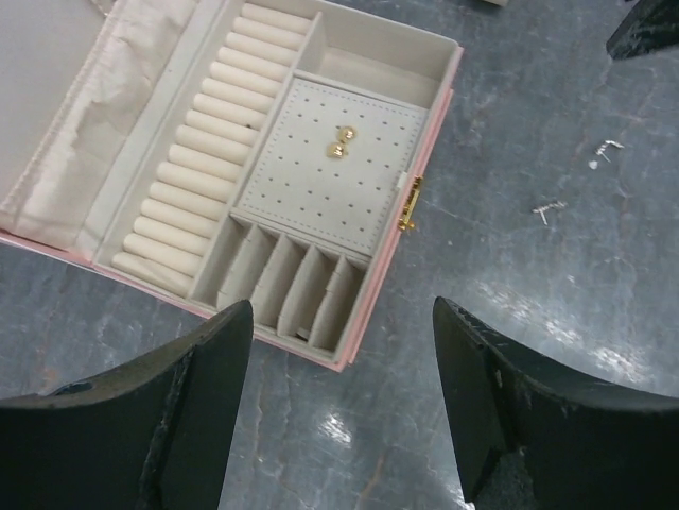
Checking: how far is the spot near x=359, y=191 from my camera right now? Report lengths in centimetres. Just the number.
26.4

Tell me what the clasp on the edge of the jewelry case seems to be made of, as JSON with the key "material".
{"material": "gold-coloured metal"}

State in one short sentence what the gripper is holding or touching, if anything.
The gripper isn't holding anything; its jaws are open and empty.

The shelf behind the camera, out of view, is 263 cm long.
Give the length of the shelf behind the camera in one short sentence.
The shelf behind the camera is 263 cm long.

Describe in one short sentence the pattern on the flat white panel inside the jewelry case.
The panel is dotted with rows of small holes.

